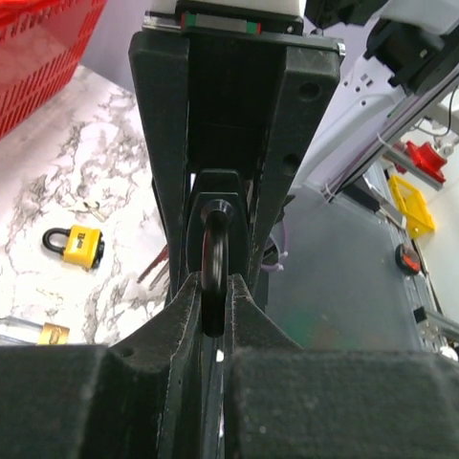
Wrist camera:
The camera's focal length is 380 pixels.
Looking at the yellow padlock near <84, 248>, how wide is it? Reply in plain English.
Best guess: 4.5 centimeters.
Give the true size of the yellow padlock near <84, 248> along its longest axis. Reply in plain English.
I make the yellow padlock near <84, 248> about 7.2 centimeters.
What's the camera depth reading for the brass padlock near <53, 334>? Reply in plain English.
Depth: 38.9 centimeters.
